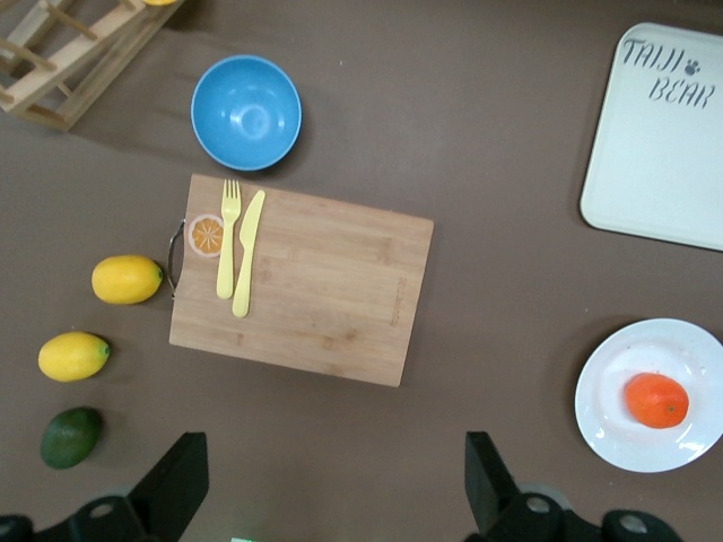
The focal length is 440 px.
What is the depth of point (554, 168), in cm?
59.4
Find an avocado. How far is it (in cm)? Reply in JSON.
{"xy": [71, 437], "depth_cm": 58.6}
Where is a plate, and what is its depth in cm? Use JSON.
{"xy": [610, 412], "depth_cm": 62.7}
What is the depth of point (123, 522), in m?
0.099
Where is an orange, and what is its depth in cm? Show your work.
Location: (656, 400)
Endpoints: (655, 373), (655, 428)
Size in pixels = 428 − 373 = 55 px
Physical size ≈ 7.4 cm
Depth = focal length × physical size ÷ size in pixels = 440 × 7.4 ÷ 55 = 59.2 cm
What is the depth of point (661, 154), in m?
0.587
